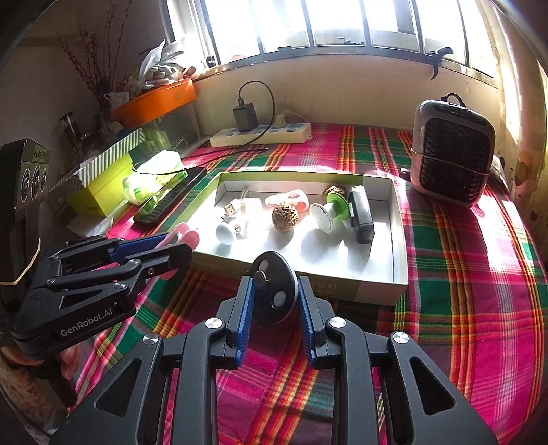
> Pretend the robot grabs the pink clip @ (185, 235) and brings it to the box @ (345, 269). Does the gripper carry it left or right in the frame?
Right
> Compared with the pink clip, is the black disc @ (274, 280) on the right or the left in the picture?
Right
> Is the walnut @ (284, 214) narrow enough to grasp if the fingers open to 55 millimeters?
Yep
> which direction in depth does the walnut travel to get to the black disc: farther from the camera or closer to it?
Closer
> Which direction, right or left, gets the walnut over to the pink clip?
Left
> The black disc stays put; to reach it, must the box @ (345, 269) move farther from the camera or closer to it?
Closer
